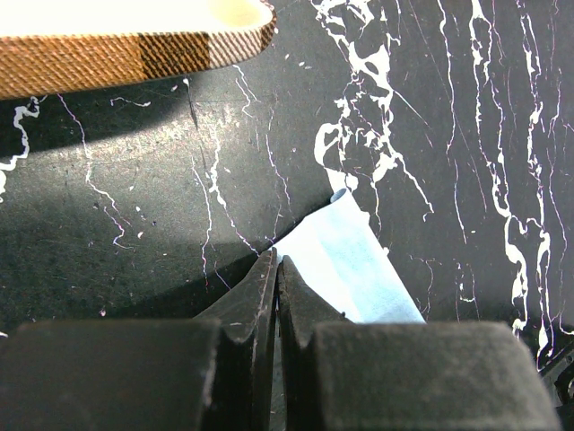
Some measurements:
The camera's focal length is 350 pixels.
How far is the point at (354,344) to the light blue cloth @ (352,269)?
14.2 cm
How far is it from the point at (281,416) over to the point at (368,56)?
17.8 cm
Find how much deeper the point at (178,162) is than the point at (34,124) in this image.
2.3 cm
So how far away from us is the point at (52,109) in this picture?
11.1 cm
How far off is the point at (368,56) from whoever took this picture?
17.6 cm
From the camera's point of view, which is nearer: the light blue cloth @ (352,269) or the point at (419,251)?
the light blue cloth @ (352,269)
